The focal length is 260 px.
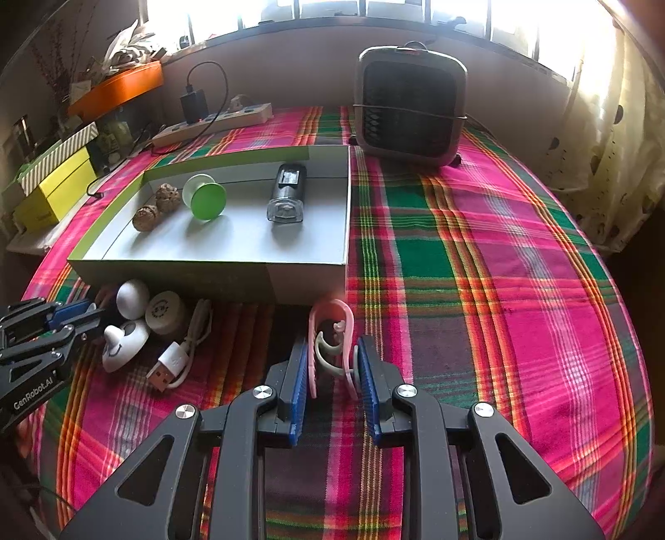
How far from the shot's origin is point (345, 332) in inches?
4.59

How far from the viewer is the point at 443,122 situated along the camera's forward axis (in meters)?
0.199

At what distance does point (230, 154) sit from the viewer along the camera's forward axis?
0.214 m

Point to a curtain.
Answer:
(615, 158)

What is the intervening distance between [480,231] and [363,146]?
157 millimetres

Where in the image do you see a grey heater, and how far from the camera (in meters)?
[410, 106], 0.200 meters

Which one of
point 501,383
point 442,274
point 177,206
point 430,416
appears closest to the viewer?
point 430,416

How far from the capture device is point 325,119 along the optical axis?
0.378 meters

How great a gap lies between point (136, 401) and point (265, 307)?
0.337 feet

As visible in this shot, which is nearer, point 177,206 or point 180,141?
point 177,206

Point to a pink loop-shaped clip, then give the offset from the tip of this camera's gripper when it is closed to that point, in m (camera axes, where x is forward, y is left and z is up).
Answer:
(347, 316), offset (-0.010, -0.007, 0.019)

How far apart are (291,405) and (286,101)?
0.598m

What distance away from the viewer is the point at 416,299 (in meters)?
0.145

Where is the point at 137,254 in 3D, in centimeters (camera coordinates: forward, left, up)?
(17.9, 17.1, 2.2)

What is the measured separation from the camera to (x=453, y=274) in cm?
15.6

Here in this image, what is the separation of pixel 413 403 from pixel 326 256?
11.3cm

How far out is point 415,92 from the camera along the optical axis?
0.616 feet

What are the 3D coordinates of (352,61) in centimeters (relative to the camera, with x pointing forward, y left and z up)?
(38.9, -4.6, 45.3)

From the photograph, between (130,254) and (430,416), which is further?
(130,254)

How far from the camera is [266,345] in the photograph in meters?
0.130
